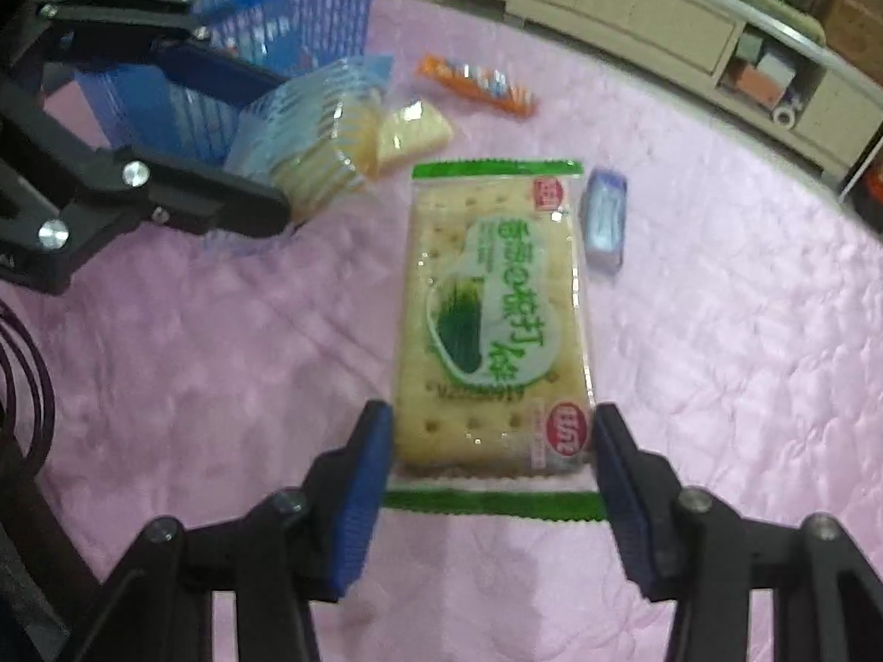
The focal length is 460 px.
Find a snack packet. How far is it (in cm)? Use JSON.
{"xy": [495, 388], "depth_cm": 12.3}
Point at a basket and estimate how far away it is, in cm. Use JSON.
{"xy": [287, 3], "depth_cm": 23.0}
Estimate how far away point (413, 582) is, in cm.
17.0
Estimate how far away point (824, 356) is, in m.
0.280
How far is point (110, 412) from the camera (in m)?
0.180
